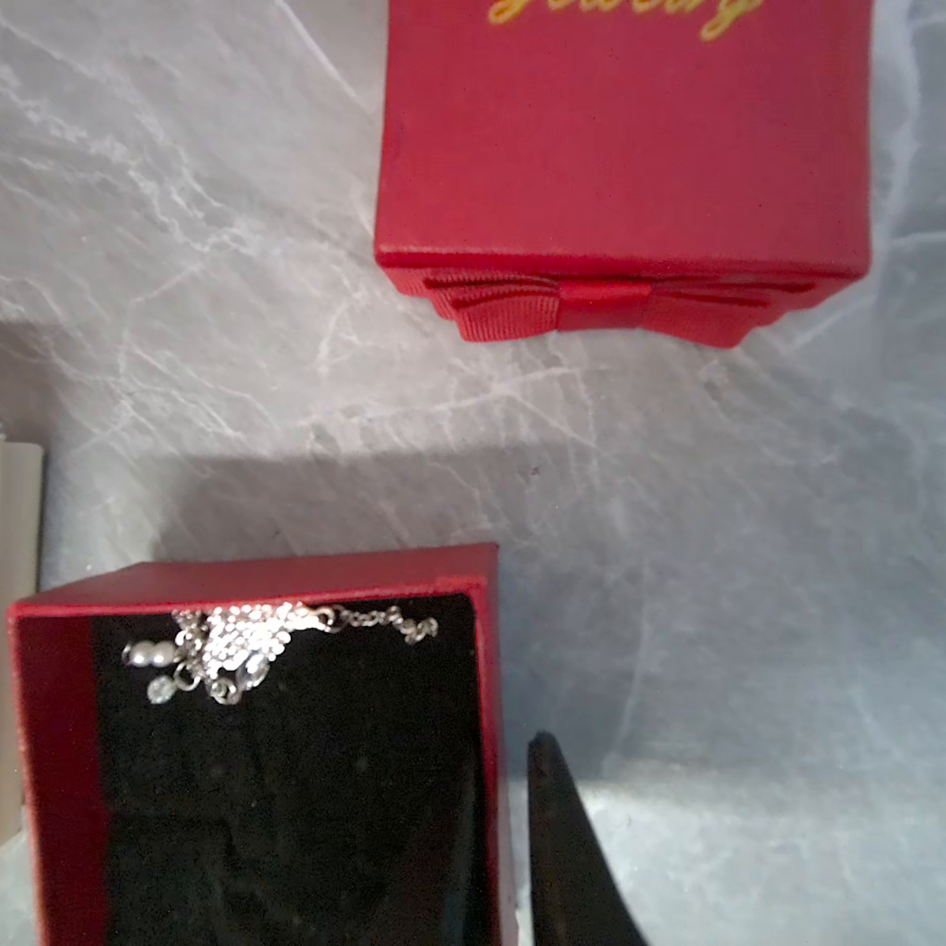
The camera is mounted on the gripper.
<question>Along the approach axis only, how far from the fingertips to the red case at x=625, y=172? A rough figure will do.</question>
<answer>Around 4 centimeters.</answer>
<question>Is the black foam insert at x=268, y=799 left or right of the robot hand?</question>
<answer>Left.</answer>
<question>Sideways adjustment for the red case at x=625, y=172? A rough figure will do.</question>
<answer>Right: 2 centimeters.</answer>
